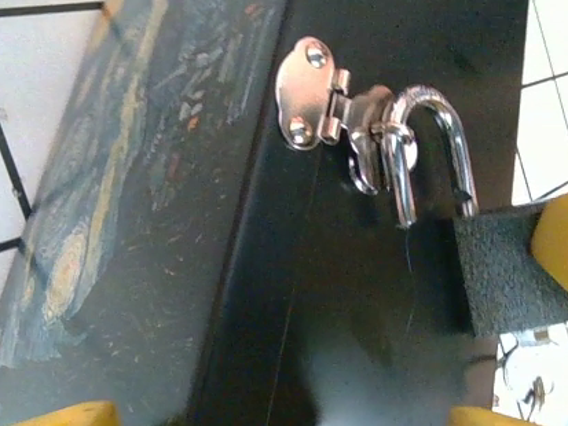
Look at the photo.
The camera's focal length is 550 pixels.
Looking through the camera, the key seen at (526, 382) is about 444 mm away.
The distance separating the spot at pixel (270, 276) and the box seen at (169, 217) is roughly 31 mm.
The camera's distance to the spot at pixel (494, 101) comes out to 148 mm.
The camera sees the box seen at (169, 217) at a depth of 115 mm.
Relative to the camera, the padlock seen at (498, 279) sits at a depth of 119 mm.
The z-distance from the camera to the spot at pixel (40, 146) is 246 mm.
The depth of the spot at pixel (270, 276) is 95 mm.
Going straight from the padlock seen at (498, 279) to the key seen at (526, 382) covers 380 mm.
